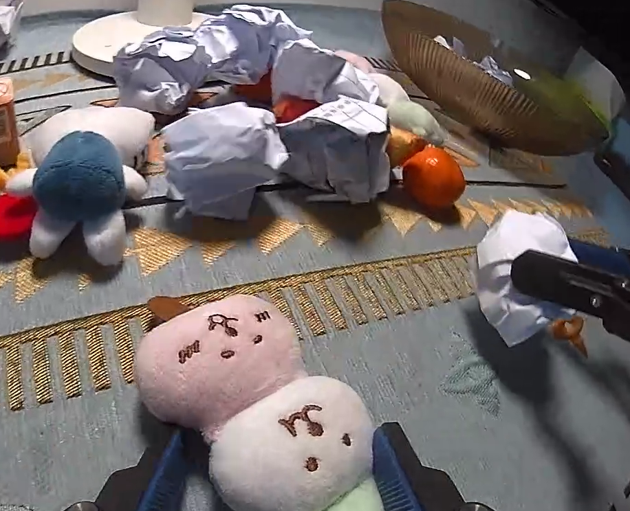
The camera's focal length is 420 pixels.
Query: Identify the one closer to the camera: point 395,404 or point 300,127.
[A] point 395,404 [B] point 300,127
Result: [A] point 395,404
Query: Along the camera's depth axis, how much farther is point 75,18 than point 267,263?
[A] 14.2 cm [B] 25.3 cm [C] 8.0 cm
Result: [A] 14.2 cm
Query: Which has more distance from the camera: point 410,374 or point 563,160?
[A] point 563,160 [B] point 410,374
Result: [A] point 563,160
Query: Kindly provide the distance between point 563,160 and point 410,374.
[A] 43.3 cm [B] 23.8 cm
Result: [A] 43.3 cm
Query: Measure point 267,263 to point 75,18, straight line.
[A] 21.9 cm [B] 35.6 cm [C] 57.7 cm
Result: [B] 35.6 cm
Query: is point 324,413 further away than 5 cm from cam
[A] Yes [B] No
Result: [A] Yes
